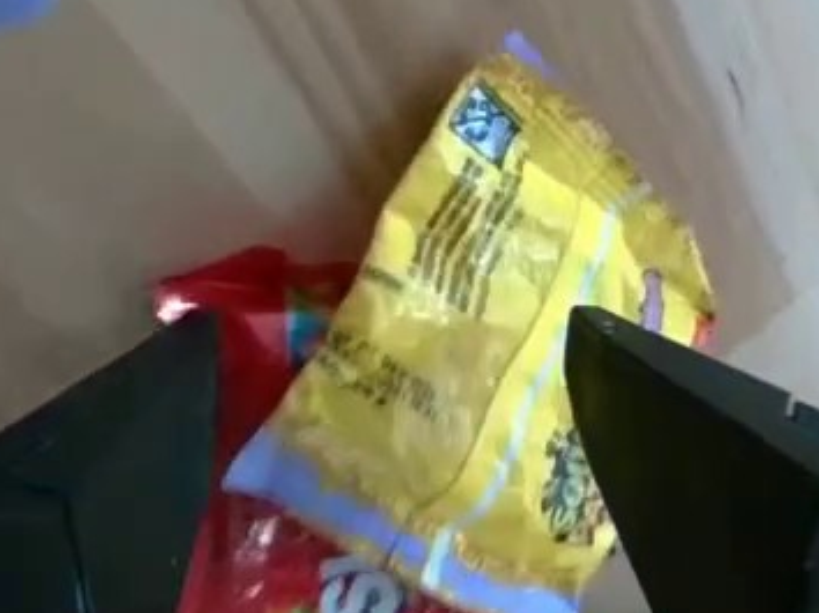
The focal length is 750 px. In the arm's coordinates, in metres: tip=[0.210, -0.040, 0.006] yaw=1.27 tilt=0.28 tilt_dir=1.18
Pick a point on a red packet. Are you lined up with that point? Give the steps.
Red packet: at (253, 558)
Where the gripper would land: (407, 339)
Gap right in the image ≈ -0.025 m
Gap up in the image ≈ -0.035 m
Image right, in the arm's axes = (cos(yaw), sin(yaw)) = (cos(1.27), sin(1.27)) = (0.296, 0.955)
Image up, in the arm's axes = (-sin(yaw), cos(yaw)) = (-0.955, 0.296)
Move = gap right × image right + gap up × image up = -0.025 × (0.296, 0.955) + (-0.035) × (-0.955, 0.296) = (0.026, -0.034) m
New position = tip + move = (0.210, -0.040) + (0.026, -0.034) = (0.236, -0.074) m
Distance to move = √(0.026² + (-0.034)²) = 0.043 m
Lined up (within 0.02 m)? 0.043 ≥ 0.02, so no
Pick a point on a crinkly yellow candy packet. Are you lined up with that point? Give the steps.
Crinkly yellow candy packet: at (517, 338)
Where the gripper would land: (407, 339)
Gap right in the image ≈ 0.018 m
Gap up in the image ≈ -0.003 m
Image right, in the arm's axes = (cos(yaw), sin(yaw)) = (cos(1.27), sin(1.27)) = (0.296, 0.955)
Image up, in the arm's axes = (-sin(yaw), cos(yaw)) = (-0.955, 0.296)
Move = gap right × image right + gap up × image up = 0.018 × (0.296, 0.955) + (-0.003) × (-0.955, 0.296) = (0.008, 0.016) m
New position = tip + move = (0.210, -0.040) + (0.008, 0.016) = (0.218, -0.024) m
Distance to move = √(0.008² + 0.016²) = 0.018 m
Lined up (within 0.02 m)? 0.018 < 0.02, so yes
